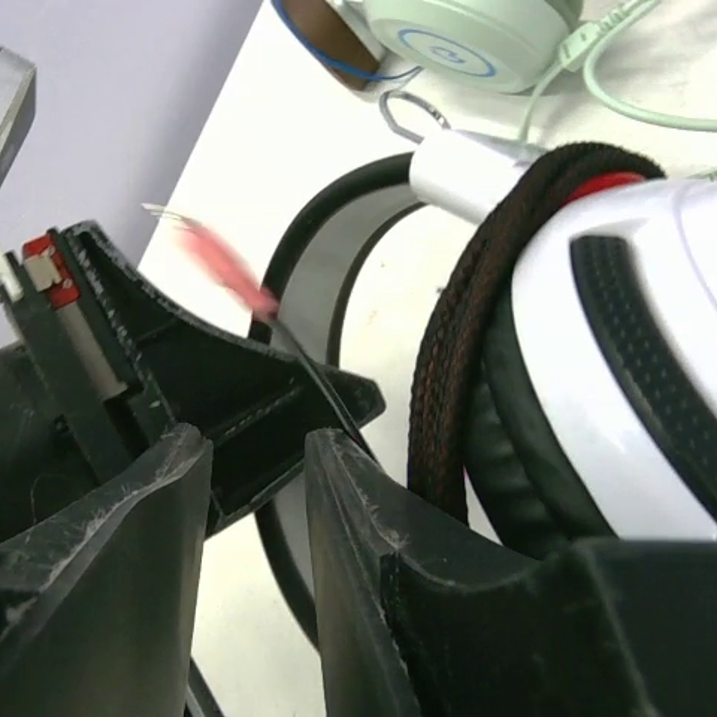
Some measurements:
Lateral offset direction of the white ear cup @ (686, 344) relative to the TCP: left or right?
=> right
